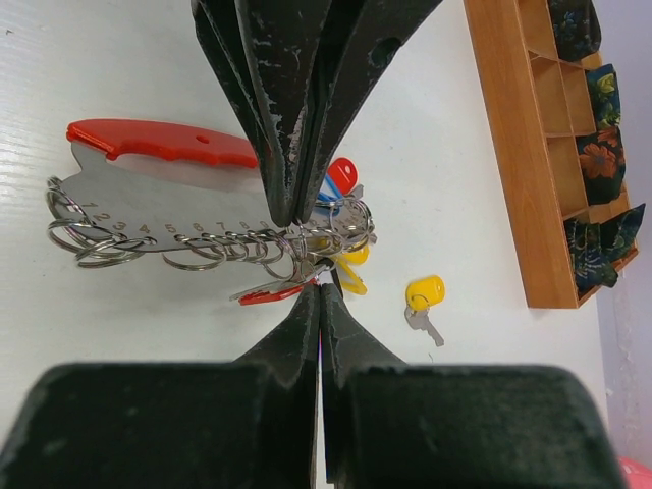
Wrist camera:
more remote of pixel x=98, y=313 and pixel x=217, y=230 - pixel x=98, y=313
farther from lens, pixel x=330, y=228 or pixel x=470, y=341 - pixel x=470, y=341
pixel x=103, y=74 / pixel x=470, y=341 distance - 0.33 m
pixel x=402, y=225 depth from viewpoint - 0.31 m
